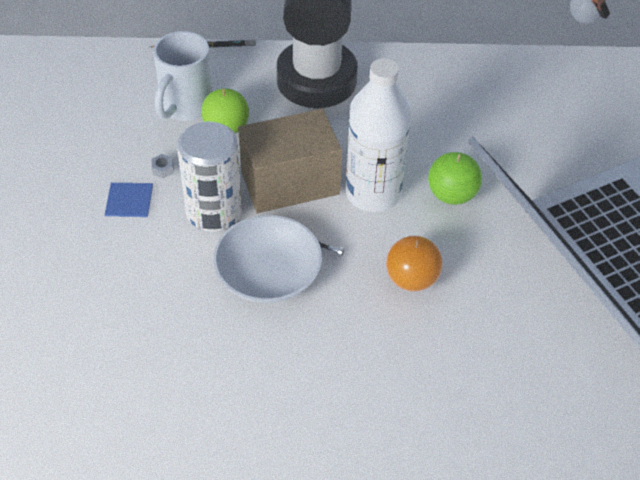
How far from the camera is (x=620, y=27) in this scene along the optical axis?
95.72 inches

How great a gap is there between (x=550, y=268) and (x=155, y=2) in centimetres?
158.8

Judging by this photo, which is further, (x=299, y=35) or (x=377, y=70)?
(x=299, y=35)

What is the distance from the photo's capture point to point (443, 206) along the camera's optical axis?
1211 millimetres

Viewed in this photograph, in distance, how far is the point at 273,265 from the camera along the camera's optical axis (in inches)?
45.10

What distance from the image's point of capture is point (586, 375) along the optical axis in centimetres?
106.6

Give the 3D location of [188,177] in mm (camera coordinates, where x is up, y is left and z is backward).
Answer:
(69, 145, -1113)

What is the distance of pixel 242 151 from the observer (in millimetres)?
1192

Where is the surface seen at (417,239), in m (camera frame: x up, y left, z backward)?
(0.001, -0.107, -1.106)

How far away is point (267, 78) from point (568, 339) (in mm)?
533

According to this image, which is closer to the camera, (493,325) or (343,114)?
(493,325)

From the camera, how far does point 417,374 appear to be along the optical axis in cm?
106.3

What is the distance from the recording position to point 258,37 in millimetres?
2385

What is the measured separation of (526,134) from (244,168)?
0.37 metres

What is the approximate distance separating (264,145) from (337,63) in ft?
0.66

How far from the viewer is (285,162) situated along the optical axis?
1.15 meters

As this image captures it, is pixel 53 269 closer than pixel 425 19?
Yes
